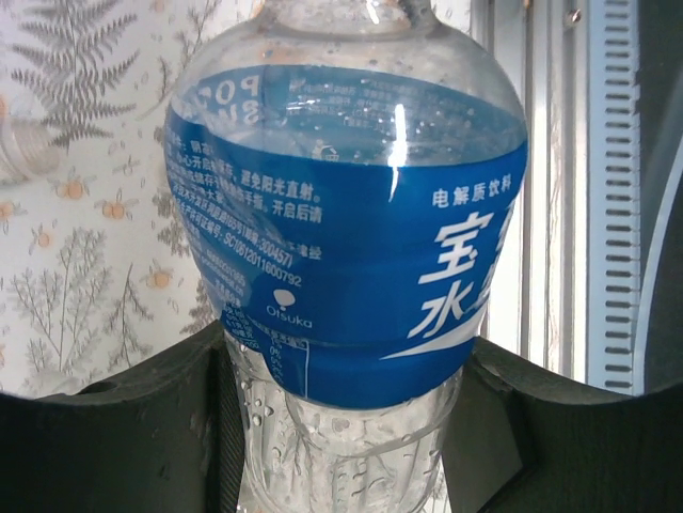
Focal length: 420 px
1. What distance is the blue-labelled bottle at (352,246) from the camera at?
2.3 inches
2. For this image, determine the depth of pixel (16,140).
10.8 inches
3. From where the camera sits, does pixel (634,197) lie nearer than pixel (399,397)? Return a boolean.
false
4. What is the distance between the camera and pixel (285,356)?
2.9 inches
5. Pixel (44,55) or pixel (229,265), farther from camera?
pixel (44,55)
